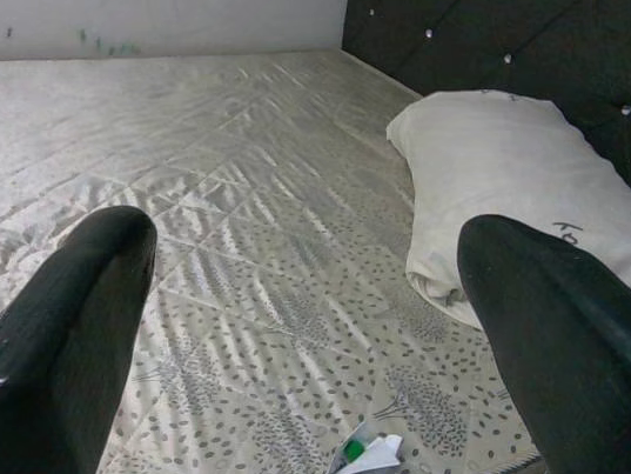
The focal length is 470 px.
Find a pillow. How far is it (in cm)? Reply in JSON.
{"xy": [488, 152], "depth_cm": 72.3}
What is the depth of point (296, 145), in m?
1.015
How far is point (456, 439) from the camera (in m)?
0.474
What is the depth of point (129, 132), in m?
0.987
